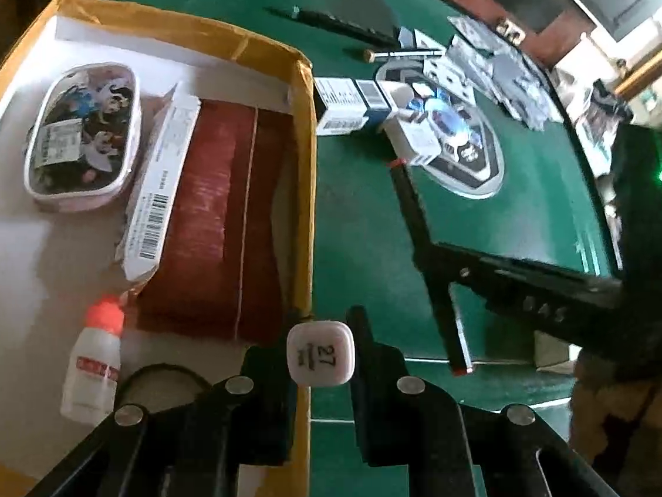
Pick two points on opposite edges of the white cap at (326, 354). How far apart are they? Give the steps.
Real size ~ 1.6 cm
Edges: (286, 354), (355, 354)
Apparent size = 355 - 286 = 69 px
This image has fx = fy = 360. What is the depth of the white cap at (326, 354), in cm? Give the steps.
Distance from the camera = focal length * real size / apparent size = 360 * 1.6 / 69 = 8.3 cm
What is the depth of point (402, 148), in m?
0.308
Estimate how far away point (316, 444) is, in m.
0.198
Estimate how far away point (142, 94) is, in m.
0.228
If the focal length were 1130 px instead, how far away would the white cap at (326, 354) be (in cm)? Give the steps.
Distance from the camera = focal length * real size / apparent size = 1130 * 1.6 / 69 = 26.2 cm
